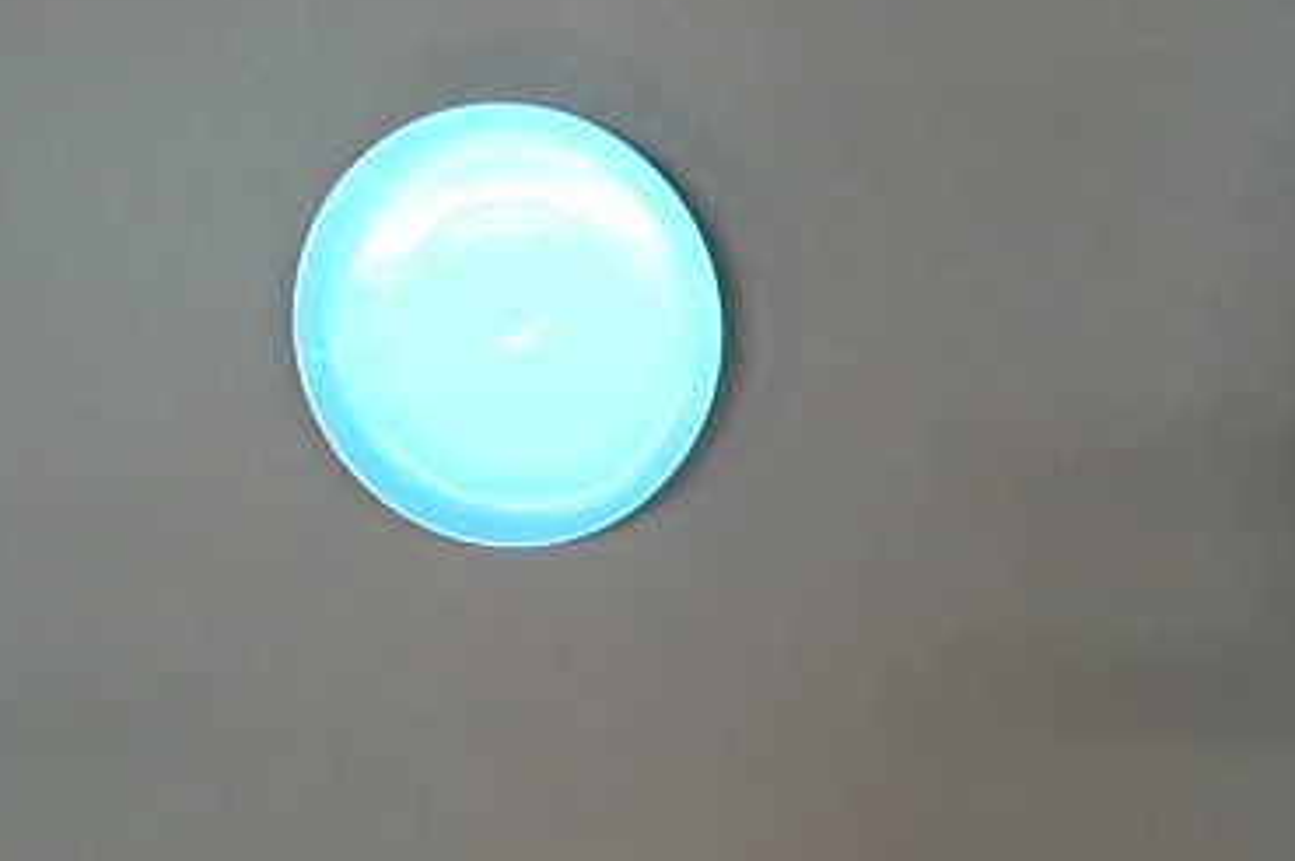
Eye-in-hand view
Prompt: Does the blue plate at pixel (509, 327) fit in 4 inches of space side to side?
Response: No.

